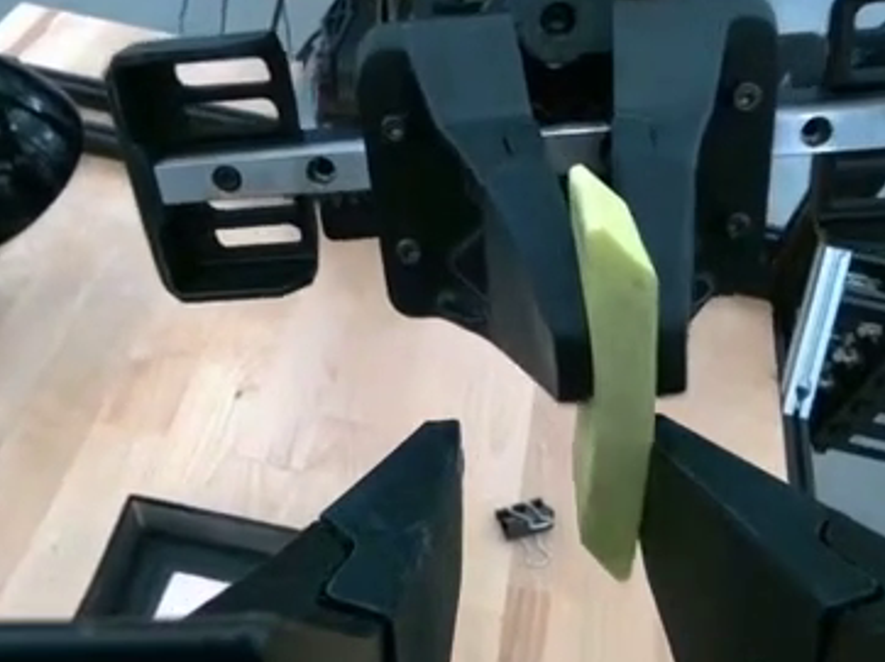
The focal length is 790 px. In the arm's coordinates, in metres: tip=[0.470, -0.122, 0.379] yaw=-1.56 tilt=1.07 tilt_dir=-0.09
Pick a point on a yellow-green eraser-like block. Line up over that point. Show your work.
Yellow-green eraser-like block: at (614, 428)
Going straight down, the gripper lands at: (539, 442)
Offset right in the picture ≈ 0.006 m
Offset up in the picture ≈ -0.005 m
Picture right, in the arm's axes = (cos(yaw), sin(yaw)) = (cos(-1.56), sin(-1.56)) = (0.011, -1.000)
Picture up, in the arm's axes = (-sin(yaw), cos(yaw)) = (1.000, 0.011)
Move = offset right × picture right + offset up × picture up = 0.006 × (0.011, -1.000) + (-0.005) × (1.000, 0.011) = (-0.005, -0.006) m
Goal = tip + move = (0.470, -0.122) + (-0.005, -0.006) = (0.465, -0.128) m
Length of the move = √((-0.005)² + (-0.006)²) = 0.008 m
Lined up before moving (within 0.02 m)? 0.008 < 0.02, so yes
